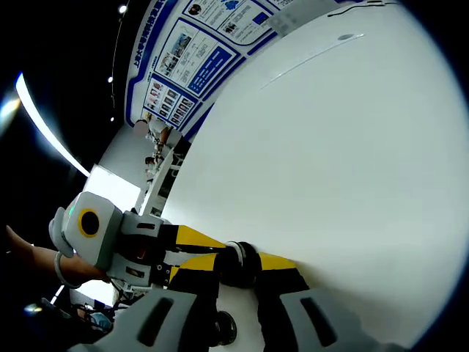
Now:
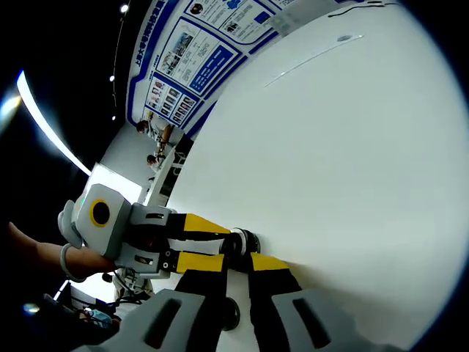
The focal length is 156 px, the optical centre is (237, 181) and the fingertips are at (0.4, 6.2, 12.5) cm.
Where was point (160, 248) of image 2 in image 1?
[152, 262]
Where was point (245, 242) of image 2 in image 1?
[241, 256]
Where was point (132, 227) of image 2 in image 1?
[123, 237]
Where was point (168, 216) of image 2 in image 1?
[160, 227]
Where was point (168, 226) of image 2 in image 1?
[159, 237]
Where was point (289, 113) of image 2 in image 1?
[289, 115]
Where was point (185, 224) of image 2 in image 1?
[177, 237]
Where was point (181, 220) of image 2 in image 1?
[173, 232]
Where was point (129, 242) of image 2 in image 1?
[120, 253]
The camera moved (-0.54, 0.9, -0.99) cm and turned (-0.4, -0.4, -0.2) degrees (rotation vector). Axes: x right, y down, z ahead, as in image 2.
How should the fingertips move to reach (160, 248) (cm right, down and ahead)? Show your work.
In image 1: (152, 262)
Lens distortion: too large to triangulate
Estimated depth ≈ 13.1 cm
Right of the camera ≈ -7.6 cm
Down from the camera ≈ 6.7 cm
From the fingertips = (right, down, depth) - fingertips = (-7.6, 6.7, 13.1) - (0.4, 6.2, 12.5) = (-8.0, 0.5, 0.6) cm
Would the fingertips close on that exact spot? no
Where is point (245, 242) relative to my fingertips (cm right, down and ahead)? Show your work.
In image 1: (241, 256)
Lens distortion: too large to triangulate
Estimated depth ≈ 13.2 cm
Right of the camera ≈ 0.7 cm
Down from the camera ≈ 5.5 cm
From the fingertips = (right, down, depth) - fingertips = (0.7, 5.5, 13.2) - (0.4, 6.2, 12.5) = (0.3, -0.7, 0.7) cm
Would the fingertips close on that exact spot? maybe
